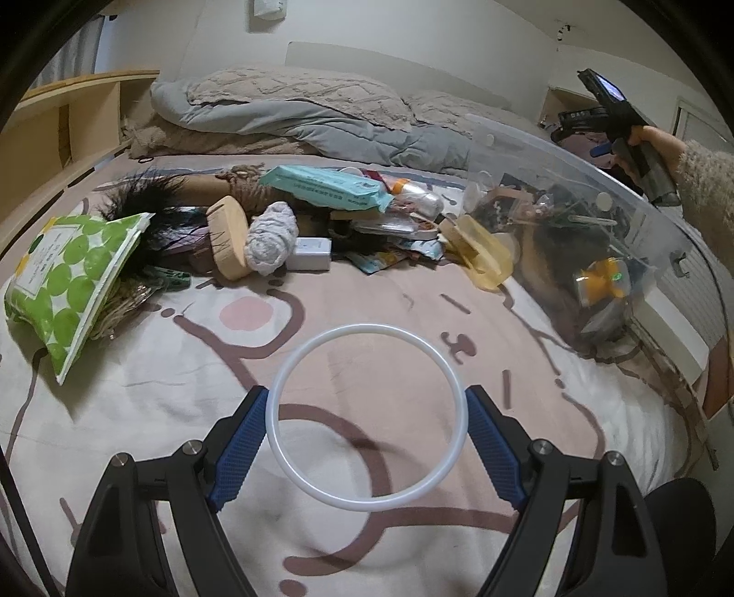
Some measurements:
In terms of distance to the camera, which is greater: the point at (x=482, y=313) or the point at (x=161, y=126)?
point at (x=161, y=126)

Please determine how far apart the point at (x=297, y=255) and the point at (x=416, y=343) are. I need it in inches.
7.4

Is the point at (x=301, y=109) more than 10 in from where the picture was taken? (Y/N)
Y

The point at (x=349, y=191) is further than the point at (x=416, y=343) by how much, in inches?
5.5

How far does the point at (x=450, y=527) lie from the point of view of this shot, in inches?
4.8

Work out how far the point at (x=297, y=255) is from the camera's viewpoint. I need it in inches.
10.8

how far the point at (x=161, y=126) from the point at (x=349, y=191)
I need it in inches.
27.7

